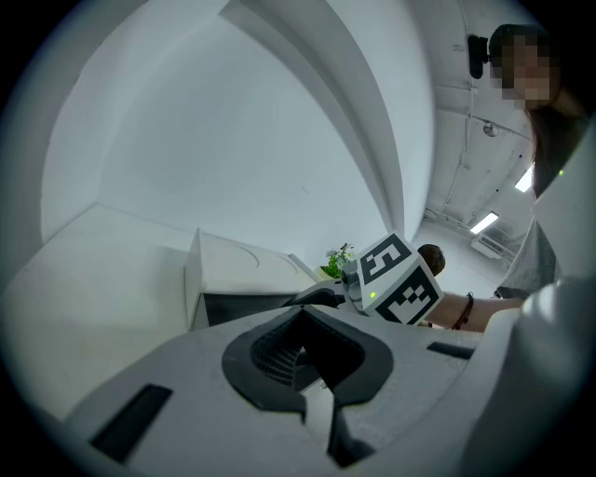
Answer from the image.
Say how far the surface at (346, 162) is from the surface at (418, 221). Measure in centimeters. About 346.1 centimetres
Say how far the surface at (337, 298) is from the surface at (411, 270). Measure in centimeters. About 11.0 centimetres
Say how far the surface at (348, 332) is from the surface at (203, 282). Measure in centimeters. About 13.8 centimetres
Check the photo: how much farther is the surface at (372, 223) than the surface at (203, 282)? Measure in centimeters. About 104.5 centimetres
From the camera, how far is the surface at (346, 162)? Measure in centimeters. About 62.2 centimetres
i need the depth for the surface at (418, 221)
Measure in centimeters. About 282.0 centimetres
